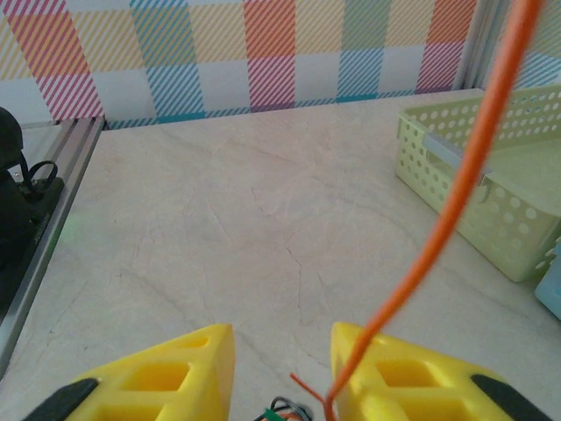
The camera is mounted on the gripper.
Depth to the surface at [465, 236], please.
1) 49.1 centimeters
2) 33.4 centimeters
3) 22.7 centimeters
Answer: 2
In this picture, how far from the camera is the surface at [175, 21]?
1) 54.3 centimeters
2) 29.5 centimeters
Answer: 1
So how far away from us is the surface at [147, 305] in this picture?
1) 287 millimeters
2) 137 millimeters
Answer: 1
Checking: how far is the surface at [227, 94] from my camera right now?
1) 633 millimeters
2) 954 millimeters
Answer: 1
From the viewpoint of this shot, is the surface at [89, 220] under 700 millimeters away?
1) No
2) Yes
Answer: 2
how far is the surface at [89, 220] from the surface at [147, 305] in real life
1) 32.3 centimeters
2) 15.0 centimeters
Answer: 2
